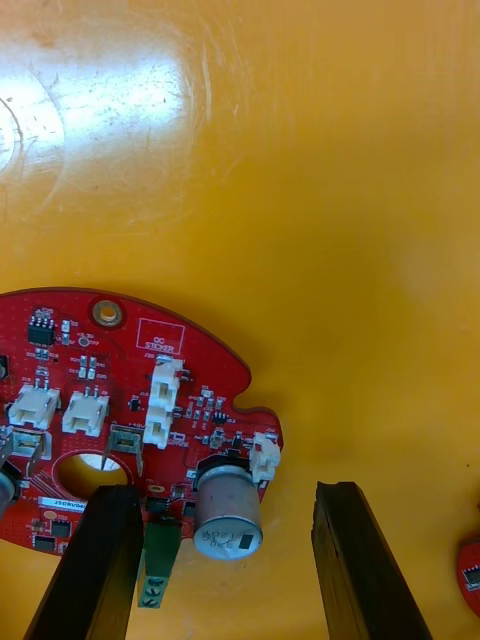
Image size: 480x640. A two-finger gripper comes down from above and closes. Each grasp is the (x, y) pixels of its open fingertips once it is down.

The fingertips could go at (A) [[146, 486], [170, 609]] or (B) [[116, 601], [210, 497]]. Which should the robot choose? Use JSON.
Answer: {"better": "A", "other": "blocked"}

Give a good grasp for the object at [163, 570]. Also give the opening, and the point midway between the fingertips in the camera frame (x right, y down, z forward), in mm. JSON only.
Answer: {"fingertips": [[104, 546], [211, 562]], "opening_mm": 31, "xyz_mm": [-20, 70, 112]}

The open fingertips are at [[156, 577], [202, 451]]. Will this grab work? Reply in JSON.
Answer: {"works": false, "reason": "blocked"}

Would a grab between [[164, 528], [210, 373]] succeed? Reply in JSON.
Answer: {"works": false, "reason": "slips"}

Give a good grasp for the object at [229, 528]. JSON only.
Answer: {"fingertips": [[116, 472], [343, 493]]}

